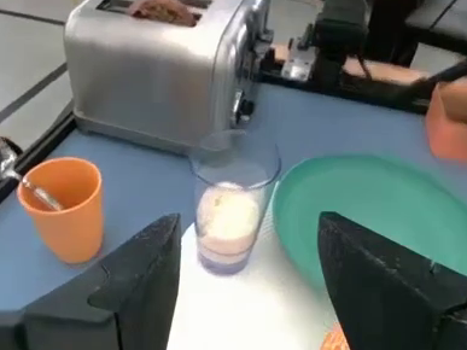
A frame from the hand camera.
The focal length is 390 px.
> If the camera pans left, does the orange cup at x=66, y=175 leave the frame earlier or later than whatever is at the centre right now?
later
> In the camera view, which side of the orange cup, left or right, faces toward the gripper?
right
